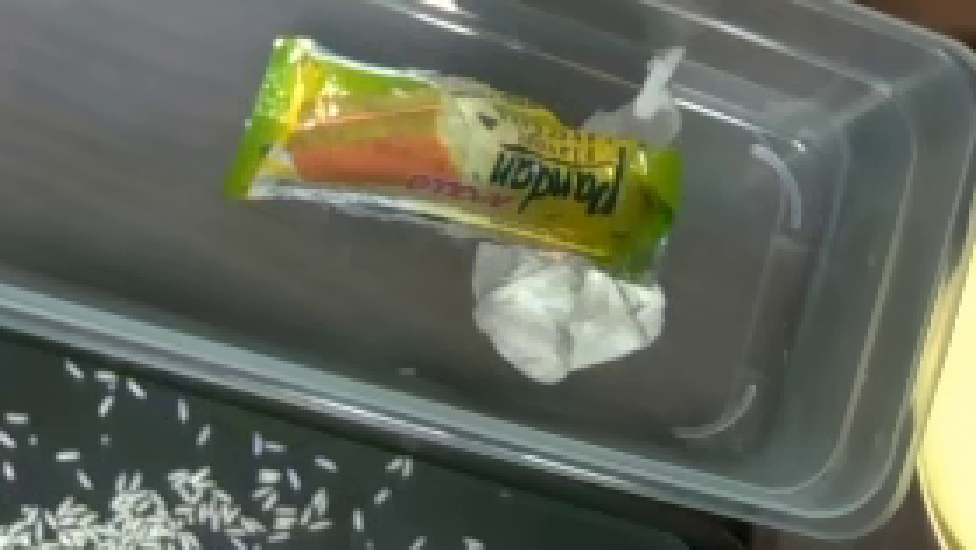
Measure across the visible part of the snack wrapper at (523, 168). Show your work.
Physical span ~ 13.3 cm
Edges: (252, 114), (678, 199)
Span in the image = sqrt((678 - 252)**2 + (199 - 114)**2) = 434 px
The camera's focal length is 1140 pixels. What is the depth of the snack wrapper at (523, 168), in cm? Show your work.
Distance = focal length * physical span / span in the image = 1140 * 13.3 / 434 = 34.9 cm
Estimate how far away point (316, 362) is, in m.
0.361
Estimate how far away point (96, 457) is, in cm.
34.9
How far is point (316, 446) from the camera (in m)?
0.360
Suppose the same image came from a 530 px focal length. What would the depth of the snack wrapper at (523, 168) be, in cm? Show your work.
Distance = focal length * physical span / span in the image = 530 * 13.3 / 434 = 16.2 cm
